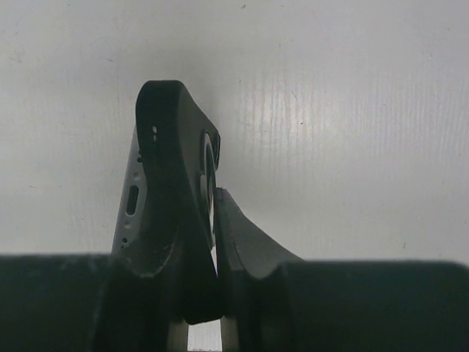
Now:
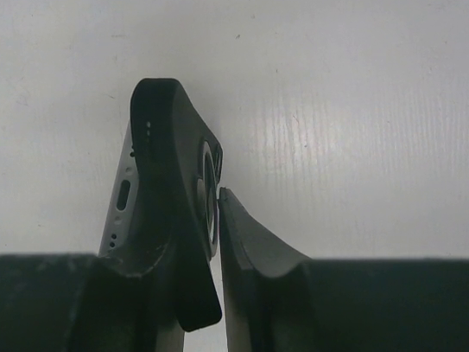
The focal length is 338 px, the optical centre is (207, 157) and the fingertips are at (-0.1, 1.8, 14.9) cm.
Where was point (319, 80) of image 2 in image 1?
[320, 59]
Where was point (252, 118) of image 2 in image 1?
[251, 91]
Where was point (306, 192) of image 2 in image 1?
[298, 169]
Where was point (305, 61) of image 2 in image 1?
[308, 38]
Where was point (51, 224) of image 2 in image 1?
[43, 185]
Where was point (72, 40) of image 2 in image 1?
out of view
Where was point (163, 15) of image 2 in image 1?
out of view
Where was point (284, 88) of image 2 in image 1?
[285, 64]
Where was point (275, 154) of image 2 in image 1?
[271, 129]
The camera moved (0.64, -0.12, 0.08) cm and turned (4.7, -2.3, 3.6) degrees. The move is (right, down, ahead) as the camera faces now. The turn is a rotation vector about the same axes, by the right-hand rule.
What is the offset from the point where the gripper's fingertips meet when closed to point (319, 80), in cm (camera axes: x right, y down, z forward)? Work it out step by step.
Same point in image 1: (320, 59)
Lens distortion: small
Without the rotation = (320, 59) rotated by (-4.7, 2.3, -3.6) degrees = (327, 80)
Shift in x = 327 − 319 = 8 px, too small to triangulate
Depth ≈ 22.7 cm
Right of the camera = (x − centre x) × depth / focal length = (319 − 207) × 22.7 / 338 = 7.5 cm
Down from the camera = (y − centre y) × depth / focal length = (80 − 157) × 22.7 / 338 = -5.2 cm
From the fingertips = (right, down, depth) − fingertips = (7.5, -5.2, 22.7) − (-0.1, 1.8, 14.9) = (7.6, -7.0, 7.8) cm
Is that point where the fingertips would close? no
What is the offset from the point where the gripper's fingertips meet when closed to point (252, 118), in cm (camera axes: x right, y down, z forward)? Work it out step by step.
Same point in image 1: (251, 91)
Lens distortion: small
Without the rotation = (251, 91) rotated by (-4.7, 2.3, -3.6) degrees = (261, 116)
Shift in x = 261 − 252 = 9 px, too small to triangulate
Depth ≈ 23.2 cm
Right of the camera = (x − centre x) × depth / focal length = (252 − 207) × 23.2 / 338 = 3.1 cm
Down from the camera = (y − centre y) × depth / focal length = (118 − 157) × 23.2 / 338 = -2.7 cm
From the fingertips = (right, down, depth) − fingertips = (3.1, -2.7, 23.2) − (-0.1, 1.8, 14.9) = (3.2, -4.5, 8.3) cm
Is that point where the fingertips would close? no
